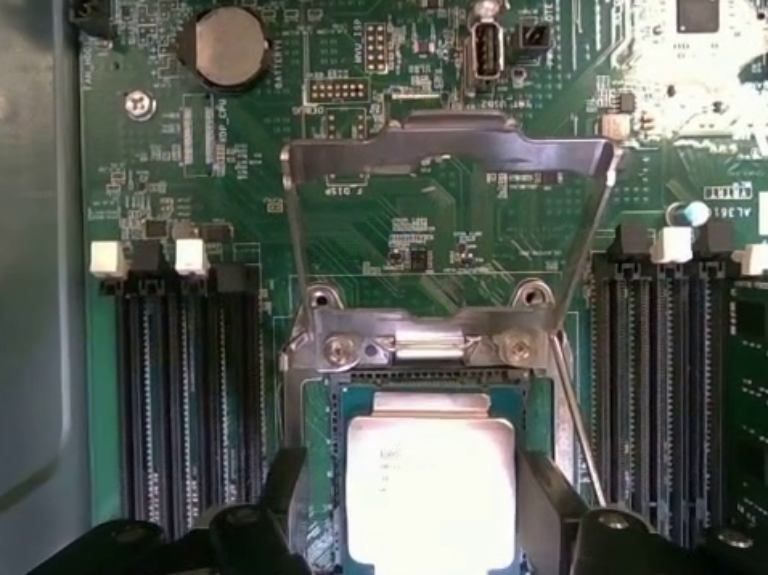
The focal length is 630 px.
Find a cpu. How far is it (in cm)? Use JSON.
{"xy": [428, 503], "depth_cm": 16.0}
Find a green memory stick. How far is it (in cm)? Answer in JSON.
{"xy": [765, 408], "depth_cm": 14.5}
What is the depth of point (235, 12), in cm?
16.1
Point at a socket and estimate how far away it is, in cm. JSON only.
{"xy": [315, 408], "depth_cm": 16.5}
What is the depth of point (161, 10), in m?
0.166
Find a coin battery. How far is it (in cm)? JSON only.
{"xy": [233, 47], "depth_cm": 16.1}
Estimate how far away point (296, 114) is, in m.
0.166
